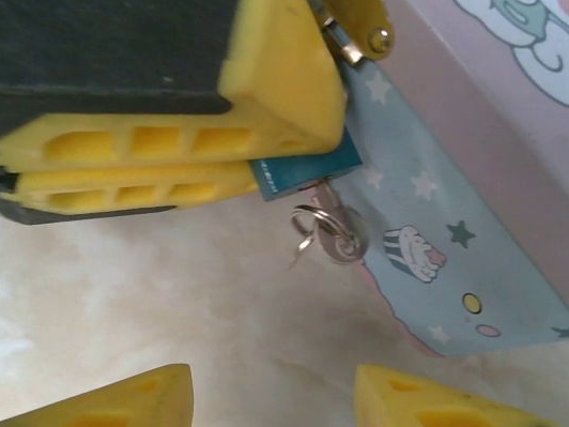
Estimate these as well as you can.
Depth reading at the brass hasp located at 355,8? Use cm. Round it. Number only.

9

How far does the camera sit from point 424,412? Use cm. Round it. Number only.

7

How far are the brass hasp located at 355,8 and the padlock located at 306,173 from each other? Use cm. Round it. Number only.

3

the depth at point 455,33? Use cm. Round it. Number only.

8

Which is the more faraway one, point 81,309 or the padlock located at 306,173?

point 81,309

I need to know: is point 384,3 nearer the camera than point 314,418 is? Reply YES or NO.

YES

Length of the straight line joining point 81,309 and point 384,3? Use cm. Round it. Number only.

14

